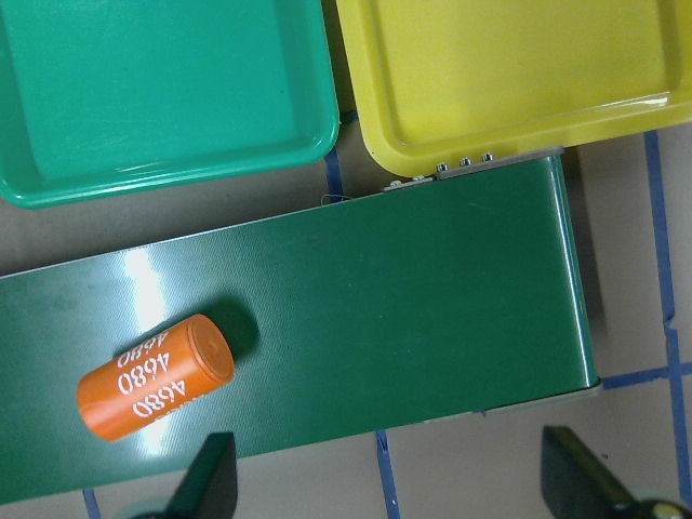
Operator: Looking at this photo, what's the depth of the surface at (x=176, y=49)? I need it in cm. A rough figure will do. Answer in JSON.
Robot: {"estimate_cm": 37}
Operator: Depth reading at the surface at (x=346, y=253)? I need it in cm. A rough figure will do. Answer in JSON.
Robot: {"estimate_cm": 31}
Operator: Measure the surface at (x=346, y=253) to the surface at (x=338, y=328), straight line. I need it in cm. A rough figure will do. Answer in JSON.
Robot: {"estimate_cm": 5}
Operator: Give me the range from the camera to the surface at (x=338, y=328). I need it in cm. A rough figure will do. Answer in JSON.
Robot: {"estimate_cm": 32}
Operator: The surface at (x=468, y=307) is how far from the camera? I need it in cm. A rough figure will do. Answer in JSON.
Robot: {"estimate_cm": 32}
